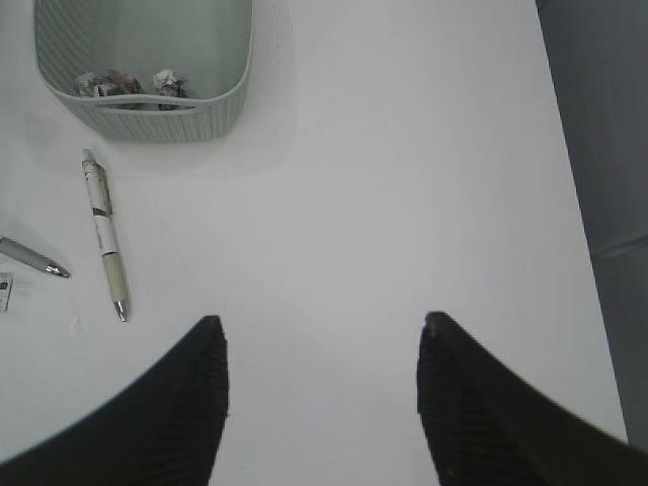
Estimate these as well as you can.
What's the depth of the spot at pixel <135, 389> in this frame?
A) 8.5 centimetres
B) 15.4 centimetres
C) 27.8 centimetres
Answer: A)
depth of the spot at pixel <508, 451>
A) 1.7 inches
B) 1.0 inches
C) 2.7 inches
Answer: C)
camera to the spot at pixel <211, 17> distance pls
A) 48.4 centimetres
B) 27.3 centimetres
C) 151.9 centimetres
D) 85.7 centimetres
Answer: A)
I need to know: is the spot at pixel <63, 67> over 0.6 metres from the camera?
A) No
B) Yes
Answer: A)
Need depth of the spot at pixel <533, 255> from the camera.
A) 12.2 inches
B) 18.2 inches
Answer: B)
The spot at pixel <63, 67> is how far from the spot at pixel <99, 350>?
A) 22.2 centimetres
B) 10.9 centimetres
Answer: A)
